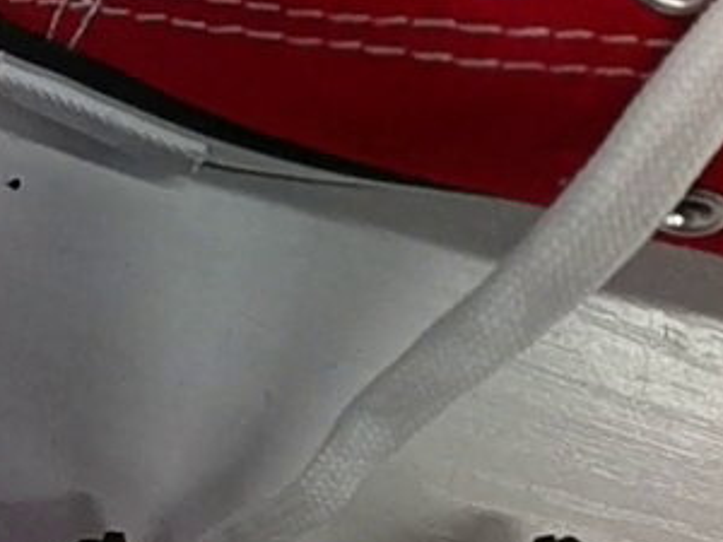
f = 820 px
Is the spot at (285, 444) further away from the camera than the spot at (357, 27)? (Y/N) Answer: Y
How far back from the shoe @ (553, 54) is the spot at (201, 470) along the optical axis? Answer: about 4 cm
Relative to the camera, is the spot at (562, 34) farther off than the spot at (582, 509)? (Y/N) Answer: N
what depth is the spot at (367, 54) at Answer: about 7 cm
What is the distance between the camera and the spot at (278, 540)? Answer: about 11 cm
